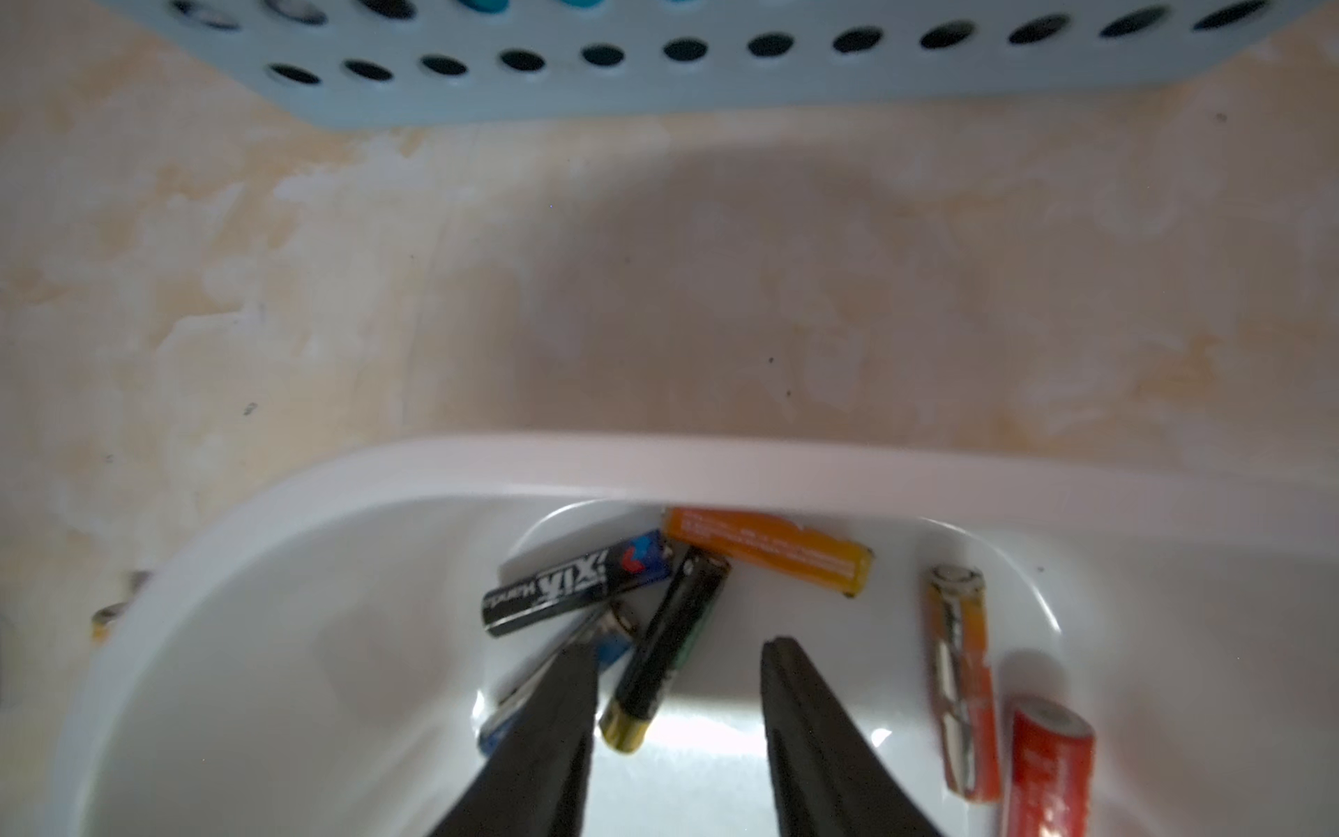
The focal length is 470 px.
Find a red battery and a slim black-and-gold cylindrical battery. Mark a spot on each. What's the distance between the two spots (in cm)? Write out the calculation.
Red battery: at (1053, 736), depth ≈ 9.1 cm
Slim black-and-gold cylindrical battery: at (662, 652), depth ≈ 9.8 cm
Offset in the image plane ≈ 7.7 cm
Depth offset = 9.8 − 9.1 = 0.7 cm
Straight-line distance = √(offset in the image plane² + depth offset²) = √(7.7² + 0.7²) = 7.7 cm
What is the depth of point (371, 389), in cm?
11.5
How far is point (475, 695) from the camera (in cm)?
11.1
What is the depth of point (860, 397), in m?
0.106
